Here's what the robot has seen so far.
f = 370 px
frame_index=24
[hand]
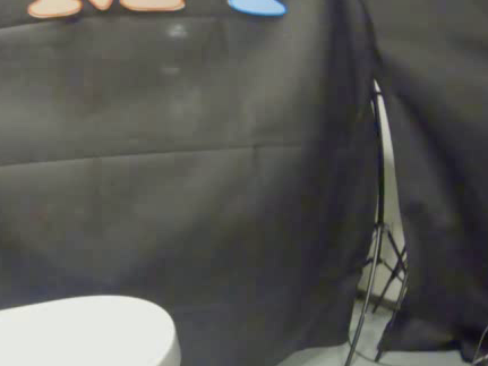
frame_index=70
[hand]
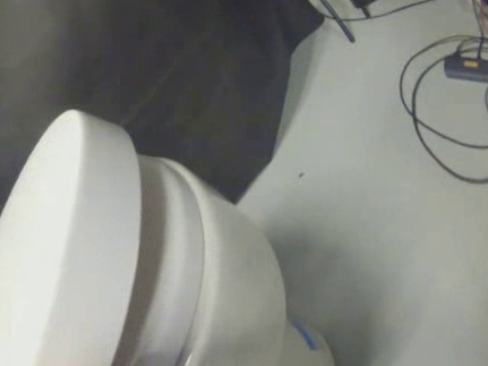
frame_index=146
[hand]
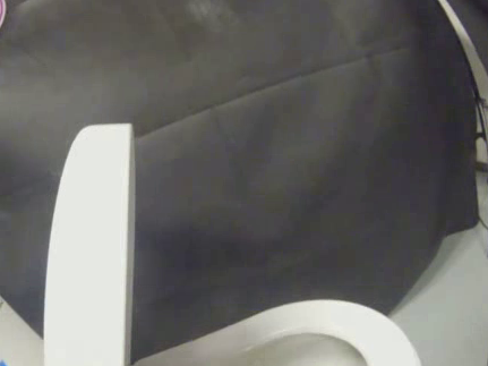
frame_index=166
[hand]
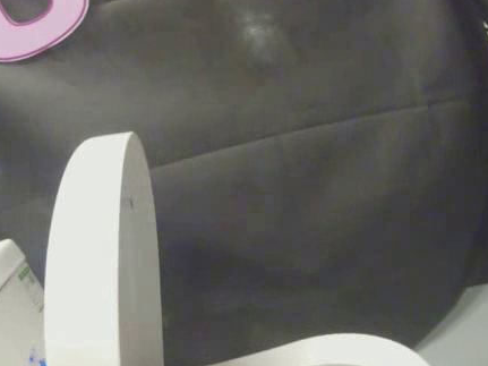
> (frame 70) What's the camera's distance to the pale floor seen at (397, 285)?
567 mm.
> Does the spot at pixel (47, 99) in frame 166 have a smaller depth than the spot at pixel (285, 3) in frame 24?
Yes.
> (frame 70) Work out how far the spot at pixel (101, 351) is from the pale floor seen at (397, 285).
562 mm.
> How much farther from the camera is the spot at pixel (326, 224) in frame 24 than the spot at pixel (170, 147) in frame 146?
268 mm.
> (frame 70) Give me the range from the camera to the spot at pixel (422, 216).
609 mm.
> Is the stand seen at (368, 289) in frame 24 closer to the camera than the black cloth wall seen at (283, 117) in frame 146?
No.
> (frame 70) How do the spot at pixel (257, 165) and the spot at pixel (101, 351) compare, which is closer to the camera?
The spot at pixel (101, 351).
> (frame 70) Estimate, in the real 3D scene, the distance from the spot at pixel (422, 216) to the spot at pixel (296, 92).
535 mm.
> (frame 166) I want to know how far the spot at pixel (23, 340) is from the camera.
325 mm.
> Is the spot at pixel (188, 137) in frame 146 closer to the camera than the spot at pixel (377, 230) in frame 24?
Yes.
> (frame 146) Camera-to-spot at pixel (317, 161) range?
757 mm.
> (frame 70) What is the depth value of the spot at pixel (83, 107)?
618 mm.
